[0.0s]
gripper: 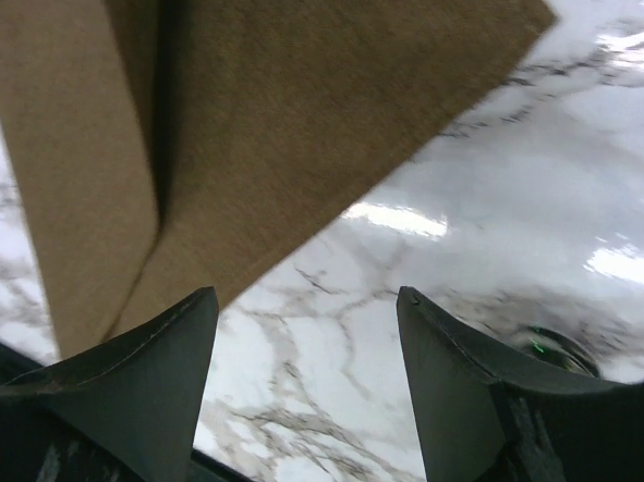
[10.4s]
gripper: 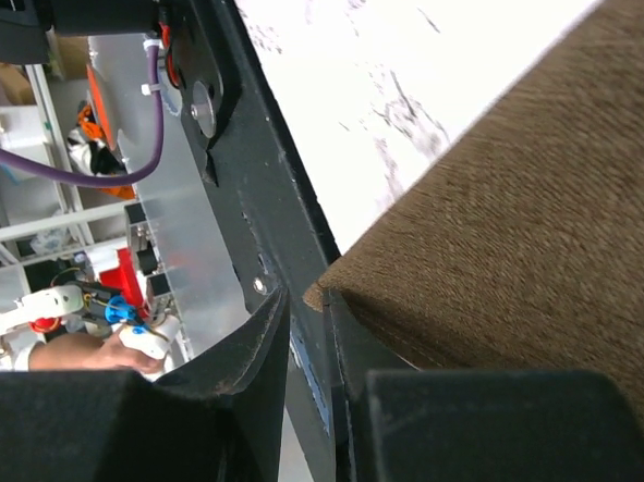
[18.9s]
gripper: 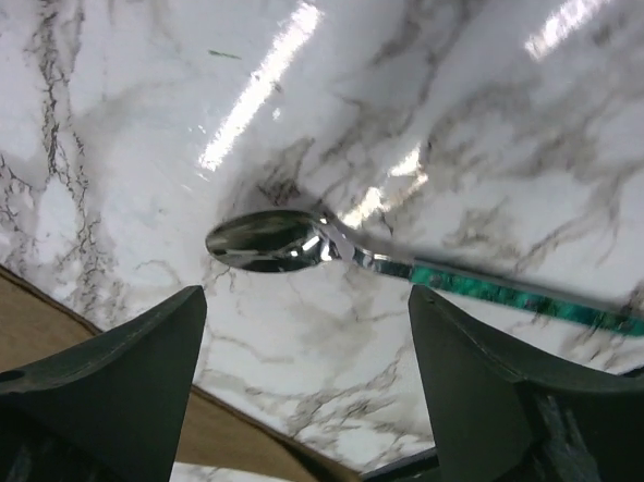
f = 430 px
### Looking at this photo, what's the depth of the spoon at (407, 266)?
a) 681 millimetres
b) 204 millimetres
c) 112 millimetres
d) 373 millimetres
b) 204 millimetres

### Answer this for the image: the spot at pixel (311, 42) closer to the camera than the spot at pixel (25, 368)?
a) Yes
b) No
b) No

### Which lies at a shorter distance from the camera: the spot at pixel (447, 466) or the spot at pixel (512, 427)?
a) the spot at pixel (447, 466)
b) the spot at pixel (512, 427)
b) the spot at pixel (512, 427)

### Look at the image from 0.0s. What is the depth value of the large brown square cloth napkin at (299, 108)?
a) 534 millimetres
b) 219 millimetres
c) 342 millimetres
b) 219 millimetres

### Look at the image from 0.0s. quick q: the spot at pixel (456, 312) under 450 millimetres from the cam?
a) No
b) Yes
b) Yes

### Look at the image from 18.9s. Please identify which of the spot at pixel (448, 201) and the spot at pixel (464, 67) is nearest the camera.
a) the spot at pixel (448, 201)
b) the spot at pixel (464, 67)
b) the spot at pixel (464, 67)

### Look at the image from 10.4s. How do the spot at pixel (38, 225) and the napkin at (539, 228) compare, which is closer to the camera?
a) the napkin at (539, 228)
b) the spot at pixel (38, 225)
a) the napkin at (539, 228)

